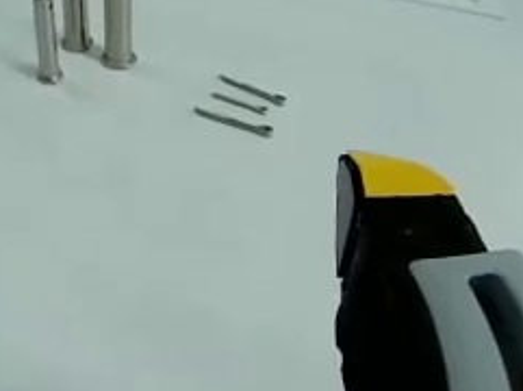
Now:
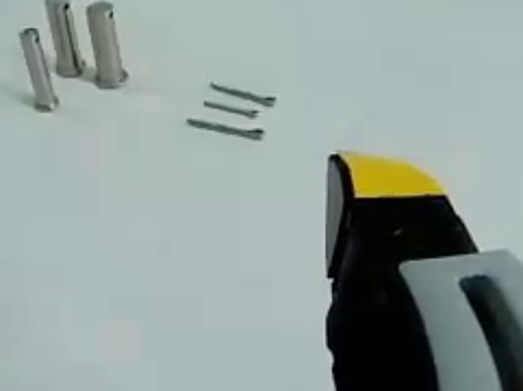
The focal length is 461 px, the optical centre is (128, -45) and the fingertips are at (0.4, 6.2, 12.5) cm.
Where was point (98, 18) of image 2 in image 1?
out of view
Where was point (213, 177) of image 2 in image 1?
[219, 168]
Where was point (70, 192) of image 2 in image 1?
[68, 169]
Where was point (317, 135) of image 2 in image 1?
[329, 137]
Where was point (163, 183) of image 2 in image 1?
[167, 169]
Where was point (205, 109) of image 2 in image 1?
[213, 100]
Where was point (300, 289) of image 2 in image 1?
[305, 291]
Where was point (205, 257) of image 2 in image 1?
[207, 249]
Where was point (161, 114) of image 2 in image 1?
[167, 99]
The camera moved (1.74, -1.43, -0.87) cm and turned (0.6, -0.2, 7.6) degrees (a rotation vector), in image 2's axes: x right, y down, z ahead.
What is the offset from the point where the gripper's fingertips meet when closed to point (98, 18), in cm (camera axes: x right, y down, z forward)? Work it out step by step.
In image 1: out of view, so can't triangulate
Estimated depth ≈ 32.2 cm
Right of the camera = (x − centre x) × depth ÷ focal length = (98 − 128) × 32.2 ÷ 461 = -2.1 cm
Down from the camera = (y − centre y) × depth ÷ focal length = (18 − (-45)) × 32.2 ÷ 461 = 4.4 cm
From the fingertips = (right, down, depth) − fingertips = (-2.1, 4.4, 32.2) − (0.4, 6.2, 12.5) = (-2.5, -1.8, 19.7) cm
Between the fingers? no
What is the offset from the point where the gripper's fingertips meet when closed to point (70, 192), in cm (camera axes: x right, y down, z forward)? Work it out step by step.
In image 1: (68, 169)
Lens distortion: too large to triangulate
Estimated depth ≈ 24.0 cm
Right of the camera ≈ -3.4 cm
Down from the camera ≈ 13.7 cm
From the fingertips = (right, down, depth) − fingertips = (-3.4, 13.7, 24.0) − (0.4, 6.2, 12.5) = (-3.8, 7.5, 11.5) cm
Between the fingers? no
